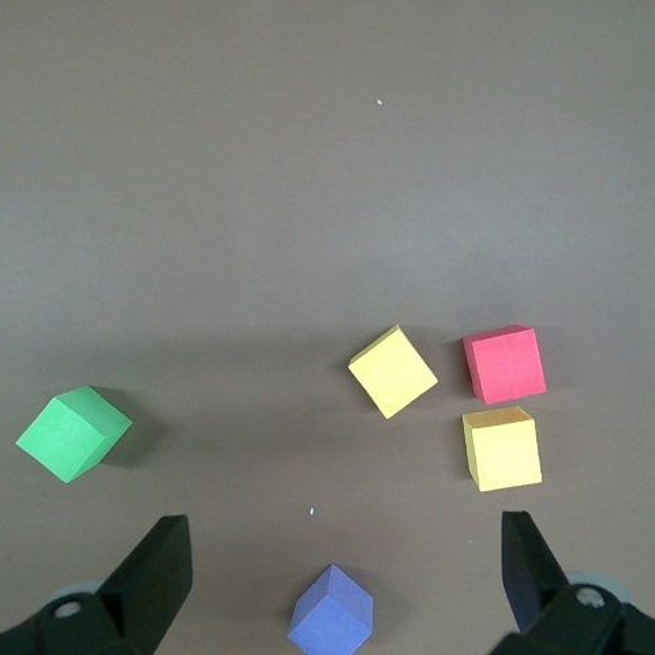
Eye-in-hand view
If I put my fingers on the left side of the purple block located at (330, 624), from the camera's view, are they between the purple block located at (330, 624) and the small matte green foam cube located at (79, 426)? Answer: yes
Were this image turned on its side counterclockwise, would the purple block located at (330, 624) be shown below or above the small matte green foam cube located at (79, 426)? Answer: above
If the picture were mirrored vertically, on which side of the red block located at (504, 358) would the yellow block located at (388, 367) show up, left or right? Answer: left
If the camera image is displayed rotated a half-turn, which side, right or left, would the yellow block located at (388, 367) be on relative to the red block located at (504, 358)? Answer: right
